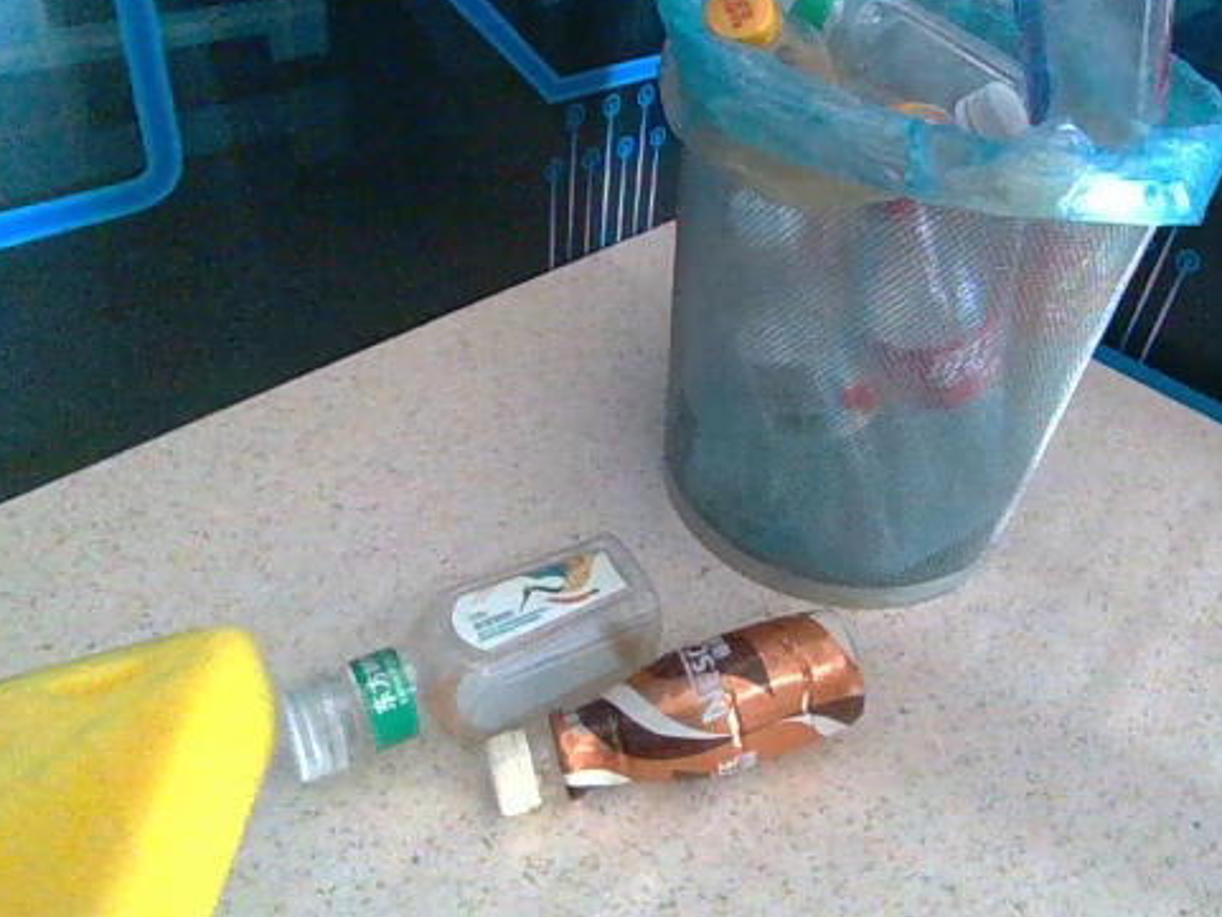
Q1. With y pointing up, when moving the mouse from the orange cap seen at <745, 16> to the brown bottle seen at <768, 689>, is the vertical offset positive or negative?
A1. negative

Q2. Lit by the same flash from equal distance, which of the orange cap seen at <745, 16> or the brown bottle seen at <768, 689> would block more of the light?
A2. the brown bottle

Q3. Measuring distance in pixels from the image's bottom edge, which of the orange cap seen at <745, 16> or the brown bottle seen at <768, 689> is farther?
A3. the orange cap

